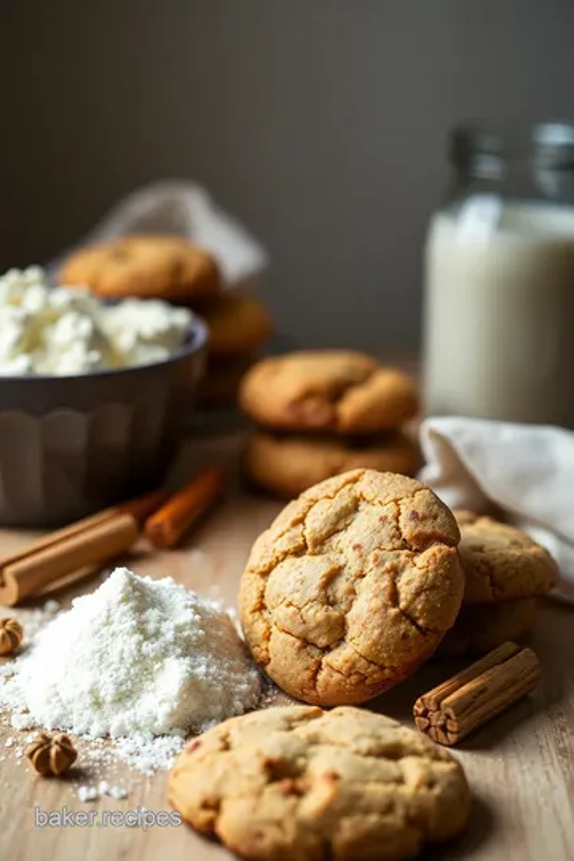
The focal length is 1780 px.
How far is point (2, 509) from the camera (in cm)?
67.0
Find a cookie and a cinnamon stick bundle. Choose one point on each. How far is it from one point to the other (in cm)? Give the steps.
Cookie: pixel (351, 587), depth ≈ 53.6 cm
Cinnamon stick bundle: pixel (477, 694), depth ≈ 52.8 cm
Gap across the image ≈ 4.8 cm
Depth gap = 53.6 - 52.8 = 0.8 cm
Total distance = √(gap across the image² + depth gap²) = √(4.8² + 0.8²) = 4.9 cm
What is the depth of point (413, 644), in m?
0.52
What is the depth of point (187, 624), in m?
0.55
